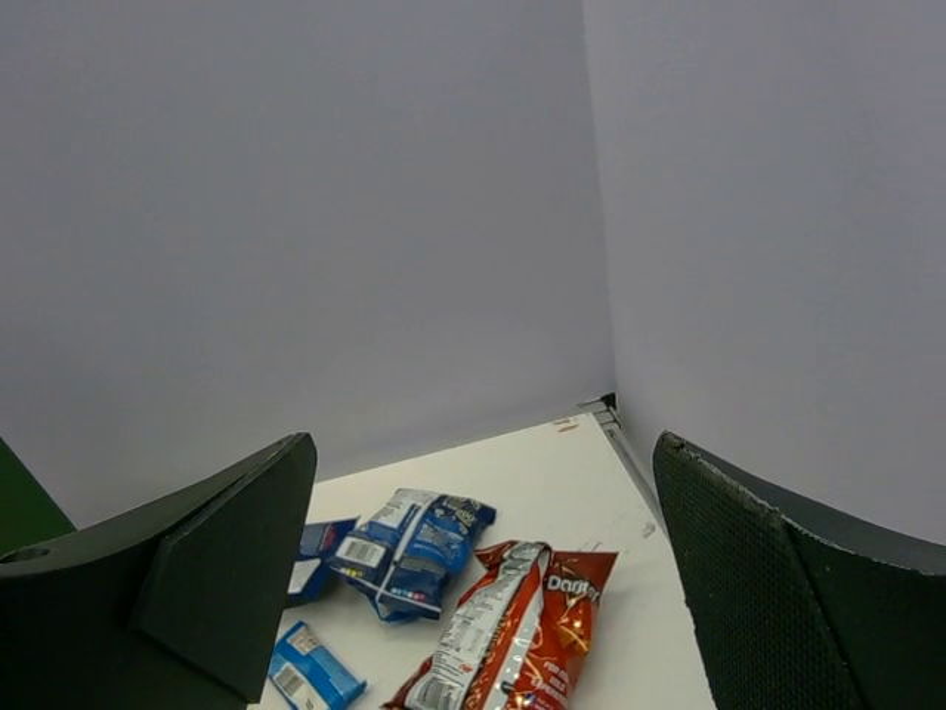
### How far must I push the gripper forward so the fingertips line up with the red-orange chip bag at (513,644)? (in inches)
2.1 in ahead.

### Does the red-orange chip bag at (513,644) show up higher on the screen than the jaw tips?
No.

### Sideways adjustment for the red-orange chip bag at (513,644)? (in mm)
From here, 26 mm to the right.

